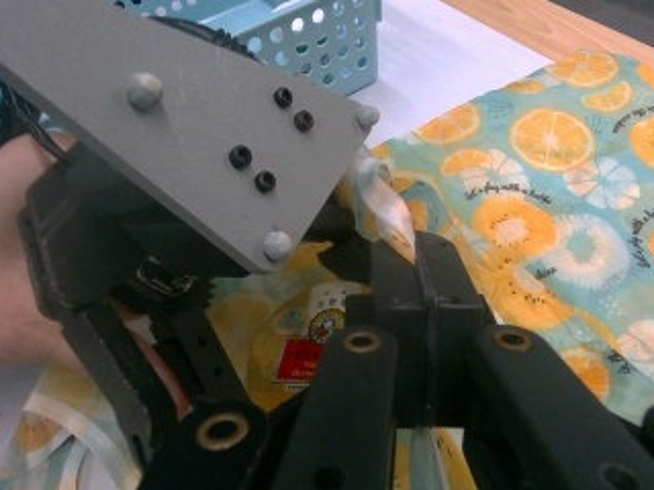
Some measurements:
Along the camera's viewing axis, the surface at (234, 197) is 9.4 centimetres out.
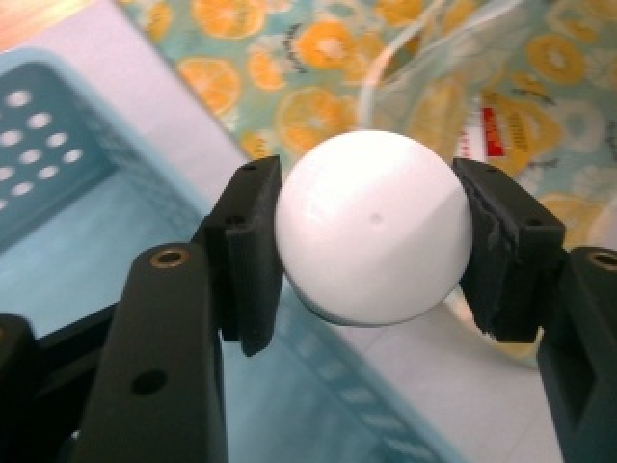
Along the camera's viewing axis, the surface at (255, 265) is 8.0 centimetres out.
